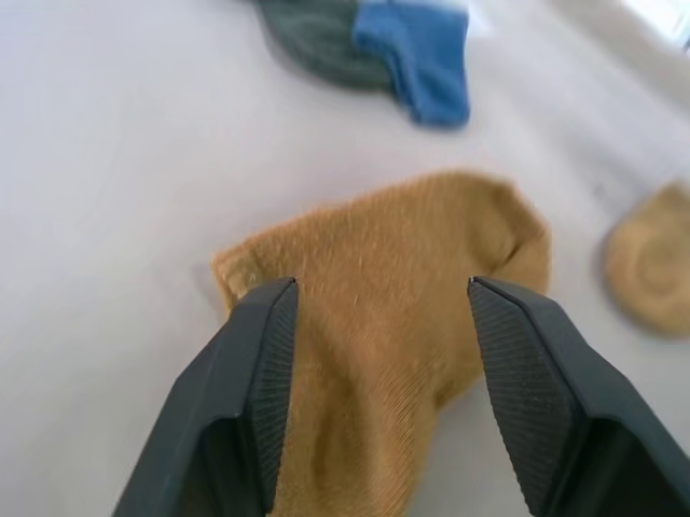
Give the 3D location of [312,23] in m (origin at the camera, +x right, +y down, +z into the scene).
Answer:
(-0.019, -0.143, 0.251)

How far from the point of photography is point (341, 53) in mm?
242

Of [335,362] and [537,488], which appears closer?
[537,488]

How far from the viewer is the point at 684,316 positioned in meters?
0.22

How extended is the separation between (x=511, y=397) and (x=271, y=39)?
247mm

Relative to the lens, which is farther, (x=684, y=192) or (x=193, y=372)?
(x=684, y=192)

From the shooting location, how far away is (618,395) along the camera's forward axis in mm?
62

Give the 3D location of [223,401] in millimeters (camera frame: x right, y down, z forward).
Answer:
(-18, 20, 62)

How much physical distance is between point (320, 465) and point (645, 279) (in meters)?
0.20

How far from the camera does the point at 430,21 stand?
290mm

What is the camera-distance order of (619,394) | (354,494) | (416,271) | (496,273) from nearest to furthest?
1. (619,394)
2. (354,494)
3. (416,271)
4. (496,273)

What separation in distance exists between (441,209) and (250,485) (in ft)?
0.43

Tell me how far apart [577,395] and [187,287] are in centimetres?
11.4

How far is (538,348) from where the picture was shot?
0.07 m

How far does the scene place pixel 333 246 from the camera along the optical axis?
14.6 centimetres

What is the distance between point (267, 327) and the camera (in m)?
0.07

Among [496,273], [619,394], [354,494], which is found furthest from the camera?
[496,273]

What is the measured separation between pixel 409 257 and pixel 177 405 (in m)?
0.10

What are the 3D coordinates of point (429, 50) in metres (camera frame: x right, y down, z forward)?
(0.055, -0.137, 0.270)

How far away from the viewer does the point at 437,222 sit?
0.17 m

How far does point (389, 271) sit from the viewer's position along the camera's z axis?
0.480 ft

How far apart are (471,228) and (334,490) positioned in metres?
0.12
